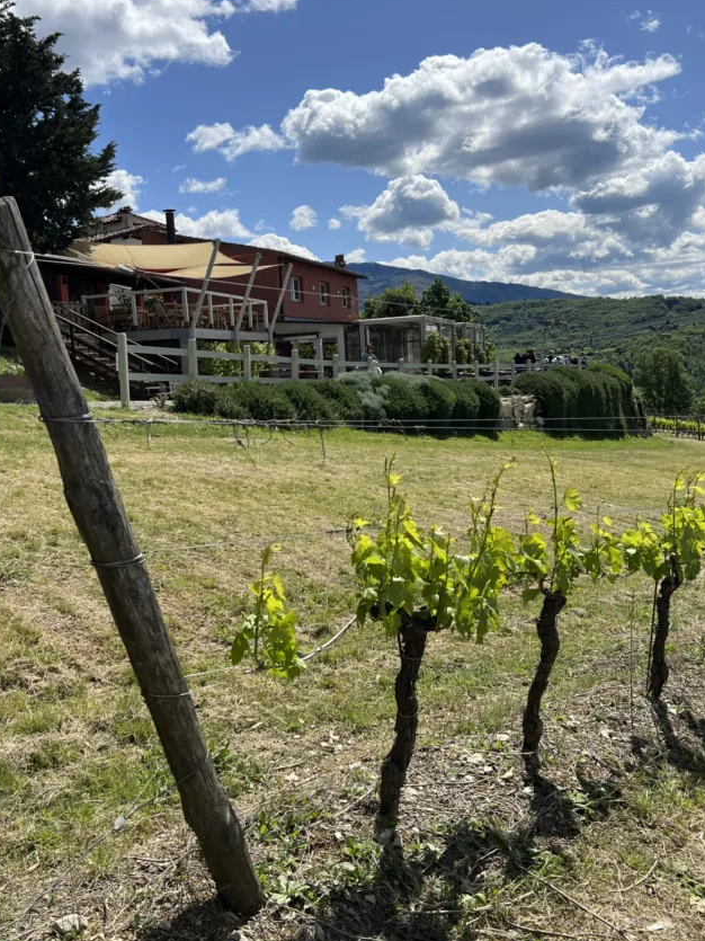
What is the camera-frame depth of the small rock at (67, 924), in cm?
273.6
